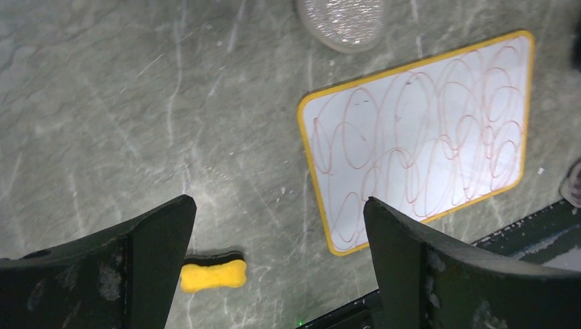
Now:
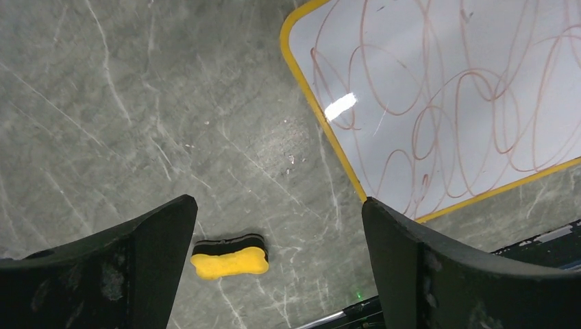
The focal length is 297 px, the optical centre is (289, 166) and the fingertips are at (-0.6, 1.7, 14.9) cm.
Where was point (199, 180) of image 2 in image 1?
[208, 198]
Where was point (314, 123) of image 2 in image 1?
[305, 166]
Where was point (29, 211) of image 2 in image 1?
[26, 210]
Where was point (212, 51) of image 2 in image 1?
[252, 105]
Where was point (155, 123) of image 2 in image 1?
[191, 147]
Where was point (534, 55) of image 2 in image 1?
[427, 146]
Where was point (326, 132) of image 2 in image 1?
[311, 173]
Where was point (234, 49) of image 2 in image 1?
[266, 107]
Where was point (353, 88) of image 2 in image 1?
[333, 147]
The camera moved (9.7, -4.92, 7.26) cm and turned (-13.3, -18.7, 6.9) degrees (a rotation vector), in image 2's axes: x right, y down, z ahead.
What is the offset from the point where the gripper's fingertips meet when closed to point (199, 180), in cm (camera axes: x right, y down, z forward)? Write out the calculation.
In image 1: (208, 198)
Lens distortion: small
Without the rotation = (208, 198) rotated by (13.3, 18.7, -6.9) degrees = (307, 132)
Disparity in x = 307 − 199 = 108 px
Pixels from centre = 307 − 289 = 18 px
Depth = (focal length × move right − pixels from centre × move ahead) ÷ disparity = (297 × 9.7 − 18 × 7.26) ÷ 108 = (2880.9 − 130.68) ÷ 108 = 2750.22 ÷ 108 = 25.5 cm
Right of the camera = (x − centre x) × depth ÷ focal length = (199 − 289) × 25.5 ÷ 297 = -7.7 cm
Down from the camera = (y − centre y) × depth ÷ focal length = (180 − 166) × 25.5 ÷ 297 = 1.2 cm
From the fingertips = (right, down, depth) − fingertips = (-7.7, 1.2, 25.5) − (-0.6, 1.7, 14.9) = (-7.1, -0.5, 10.6) cm
Between the fingers? no
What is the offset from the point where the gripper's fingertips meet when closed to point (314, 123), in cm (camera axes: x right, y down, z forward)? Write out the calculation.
In image 1: (305, 166)
Lens distortion: small
Without the rotation = (305, 166) rotated by (13.3, 18.7, -6.9) degrees = (405, 84)
Disparity in x = 405 − 314 = 91 px
Pixels from centre = 405 − 289 = 116 px
Depth = (focal length × move right − pixels from centre × move ahead) ÷ disparity = (297 × 9.7 − 116 × 7.26) ÷ 91 = (2880.9 − 842.16) ÷ 91 = 2038.74 ÷ 91 = 22.4 cm
Right of the camera = (x − centre x) × depth ÷ focal length = (314 − 289) × 22.4 ÷ 297 = 1.9 cm
Down from the camera = (y − centre y) × depth ÷ focal length = (123 − 166) × 22.4 ÷ 297 = -3.2 cm
From the fingertips = (right, down, depth) − fingertips = (1.9, -3.2, 22.4) − (-0.6, 1.7, 14.9) = (2.5, -4.9, 7.5) cm
Between the fingers? no
